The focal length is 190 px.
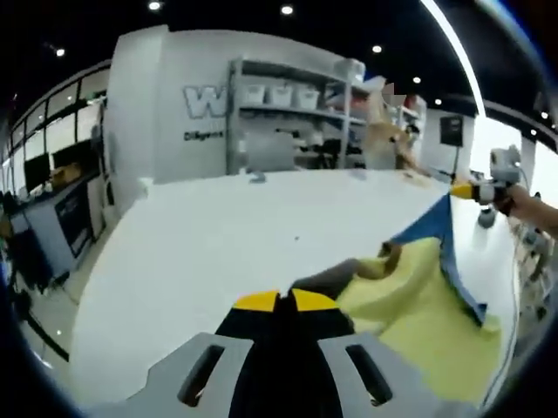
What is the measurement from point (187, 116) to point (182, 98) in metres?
0.257

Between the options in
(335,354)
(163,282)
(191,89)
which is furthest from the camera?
(191,89)

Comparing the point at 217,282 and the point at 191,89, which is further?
the point at 191,89

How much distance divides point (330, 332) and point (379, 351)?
0.025 metres

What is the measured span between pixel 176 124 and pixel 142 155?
0.578 meters

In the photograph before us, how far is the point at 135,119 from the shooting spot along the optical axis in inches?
60.07

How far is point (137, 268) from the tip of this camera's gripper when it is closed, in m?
0.441

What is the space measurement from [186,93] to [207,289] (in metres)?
2.369

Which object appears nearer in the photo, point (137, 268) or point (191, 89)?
point (137, 268)

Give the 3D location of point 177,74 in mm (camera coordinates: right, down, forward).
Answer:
(-1340, -1707, 1593)

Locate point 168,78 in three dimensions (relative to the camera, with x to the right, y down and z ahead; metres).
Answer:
(-1.440, -1.640, 1.560)

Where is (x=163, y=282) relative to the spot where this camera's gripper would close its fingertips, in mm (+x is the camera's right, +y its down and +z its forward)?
(-267, 115, 207)

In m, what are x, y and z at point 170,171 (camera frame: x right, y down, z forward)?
(-1.452, -0.480, 2.042)

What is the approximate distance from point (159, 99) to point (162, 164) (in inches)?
33.48

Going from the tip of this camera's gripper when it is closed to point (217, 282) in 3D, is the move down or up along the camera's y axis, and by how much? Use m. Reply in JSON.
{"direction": "down", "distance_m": 0.115}

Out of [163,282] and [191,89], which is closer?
[163,282]

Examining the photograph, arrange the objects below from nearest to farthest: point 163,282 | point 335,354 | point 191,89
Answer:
1. point 335,354
2. point 163,282
3. point 191,89

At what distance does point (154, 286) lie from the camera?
310 mm

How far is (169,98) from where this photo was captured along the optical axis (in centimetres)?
168.4

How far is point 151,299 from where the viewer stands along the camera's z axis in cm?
27.3

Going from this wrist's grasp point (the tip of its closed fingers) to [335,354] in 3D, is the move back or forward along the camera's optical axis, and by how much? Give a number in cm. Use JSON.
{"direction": "back", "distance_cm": 7.6}

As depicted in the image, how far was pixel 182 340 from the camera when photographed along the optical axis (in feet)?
0.693

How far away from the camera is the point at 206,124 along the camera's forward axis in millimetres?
2081

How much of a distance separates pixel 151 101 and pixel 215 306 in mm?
2473

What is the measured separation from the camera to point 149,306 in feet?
0.836

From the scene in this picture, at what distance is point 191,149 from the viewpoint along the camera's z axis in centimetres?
211.6

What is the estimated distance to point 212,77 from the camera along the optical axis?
71.60 inches
